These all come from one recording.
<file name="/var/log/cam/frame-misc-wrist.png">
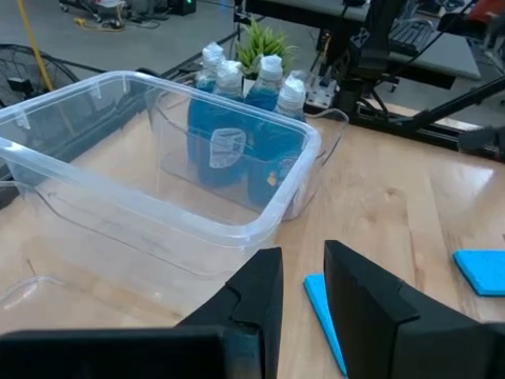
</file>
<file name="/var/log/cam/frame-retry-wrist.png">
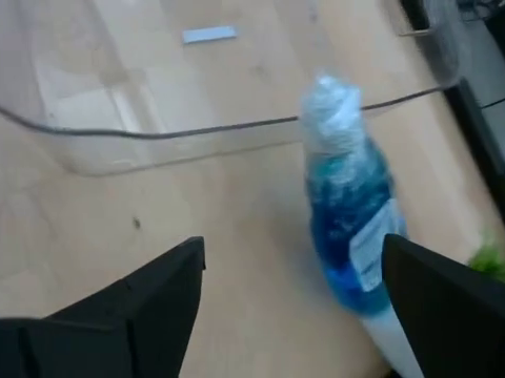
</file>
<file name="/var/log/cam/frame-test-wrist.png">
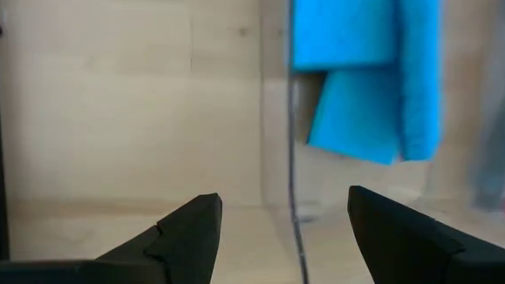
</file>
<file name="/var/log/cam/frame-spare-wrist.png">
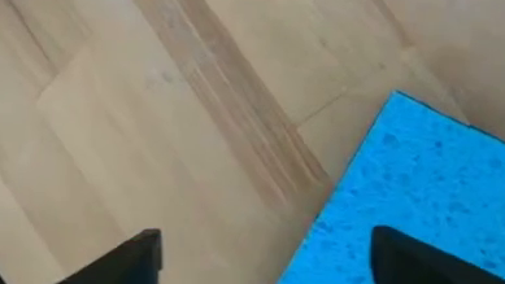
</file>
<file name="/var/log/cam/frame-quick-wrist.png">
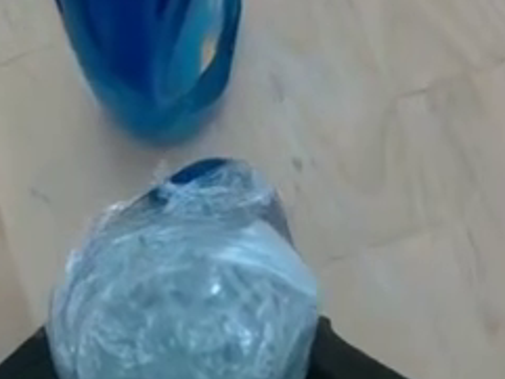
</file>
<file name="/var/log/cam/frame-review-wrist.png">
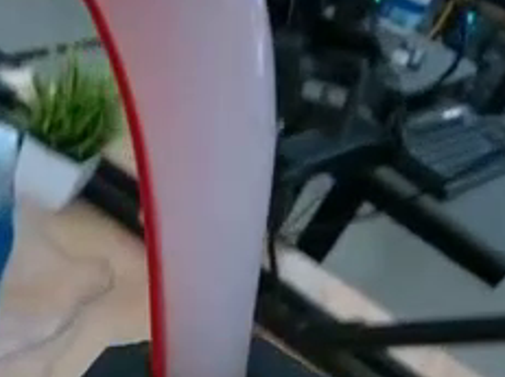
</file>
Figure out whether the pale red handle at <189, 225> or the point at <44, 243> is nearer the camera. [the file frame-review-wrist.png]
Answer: the pale red handle at <189, 225>
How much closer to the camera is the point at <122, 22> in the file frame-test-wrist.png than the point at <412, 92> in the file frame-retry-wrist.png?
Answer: 6.8in
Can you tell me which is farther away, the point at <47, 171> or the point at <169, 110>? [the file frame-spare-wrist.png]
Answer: the point at <47, 171>
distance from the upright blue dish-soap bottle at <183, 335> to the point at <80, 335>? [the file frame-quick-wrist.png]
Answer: 0.5in
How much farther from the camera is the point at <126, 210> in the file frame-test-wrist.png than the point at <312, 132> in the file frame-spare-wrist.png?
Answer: 1.3in
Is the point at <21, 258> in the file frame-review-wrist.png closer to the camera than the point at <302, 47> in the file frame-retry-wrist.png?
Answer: no
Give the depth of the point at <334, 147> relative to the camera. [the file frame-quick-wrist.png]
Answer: 9.5in
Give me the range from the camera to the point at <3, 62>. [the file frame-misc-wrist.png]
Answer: 65.4in
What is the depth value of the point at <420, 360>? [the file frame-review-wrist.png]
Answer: 32.8in
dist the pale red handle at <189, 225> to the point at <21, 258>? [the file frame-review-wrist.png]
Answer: 23.4in
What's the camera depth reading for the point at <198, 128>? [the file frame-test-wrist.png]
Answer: 7.6in
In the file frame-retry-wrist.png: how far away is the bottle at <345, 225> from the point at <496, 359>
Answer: 5.0in
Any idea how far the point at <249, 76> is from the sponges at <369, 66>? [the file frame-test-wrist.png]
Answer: 3.1in
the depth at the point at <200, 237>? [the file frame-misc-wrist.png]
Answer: 8.5in
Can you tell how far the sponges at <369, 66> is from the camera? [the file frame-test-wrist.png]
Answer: 6.3in
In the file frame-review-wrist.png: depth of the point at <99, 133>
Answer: 26.9in
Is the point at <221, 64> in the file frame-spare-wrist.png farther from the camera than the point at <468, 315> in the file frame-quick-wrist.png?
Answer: no
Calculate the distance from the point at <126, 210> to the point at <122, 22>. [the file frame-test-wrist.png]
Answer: 4.8in
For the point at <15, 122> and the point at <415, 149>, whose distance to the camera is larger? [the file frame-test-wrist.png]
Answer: the point at <15, 122>
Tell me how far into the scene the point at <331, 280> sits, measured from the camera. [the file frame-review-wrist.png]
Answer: 35.2in
